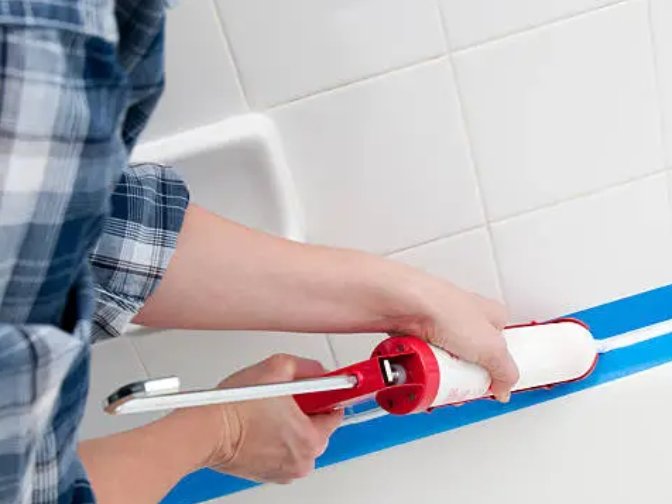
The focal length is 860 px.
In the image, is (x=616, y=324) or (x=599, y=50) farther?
(x=616, y=324)

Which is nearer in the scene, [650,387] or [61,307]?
[61,307]

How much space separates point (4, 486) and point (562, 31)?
0.63 metres

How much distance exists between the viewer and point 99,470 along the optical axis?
2.27 ft

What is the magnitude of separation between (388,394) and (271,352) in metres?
0.20

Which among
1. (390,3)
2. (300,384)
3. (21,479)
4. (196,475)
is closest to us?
(21,479)

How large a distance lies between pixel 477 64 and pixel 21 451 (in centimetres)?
56

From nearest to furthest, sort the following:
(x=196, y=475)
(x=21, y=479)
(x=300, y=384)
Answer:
(x=21, y=479), (x=300, y=384), (x=196, y=475)

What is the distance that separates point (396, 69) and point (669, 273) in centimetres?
42

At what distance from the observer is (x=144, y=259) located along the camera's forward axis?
24.9 inches

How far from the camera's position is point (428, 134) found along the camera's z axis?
2.80 ft

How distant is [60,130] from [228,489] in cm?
61

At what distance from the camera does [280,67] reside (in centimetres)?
80

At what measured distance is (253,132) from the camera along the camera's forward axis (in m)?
0.80

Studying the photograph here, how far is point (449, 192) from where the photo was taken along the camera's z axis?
0.89m

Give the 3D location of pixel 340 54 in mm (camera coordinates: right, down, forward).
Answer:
(5, -182, 798)

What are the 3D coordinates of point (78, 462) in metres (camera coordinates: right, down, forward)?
(-0.16, 0.13, 0.52)

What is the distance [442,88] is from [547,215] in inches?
7.7

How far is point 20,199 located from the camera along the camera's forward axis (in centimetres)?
40

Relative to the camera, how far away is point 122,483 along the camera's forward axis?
2.27ft

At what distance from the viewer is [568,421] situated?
95 cm

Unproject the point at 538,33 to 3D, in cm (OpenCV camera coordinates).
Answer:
(19, -21, 82)

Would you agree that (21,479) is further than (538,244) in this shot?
No
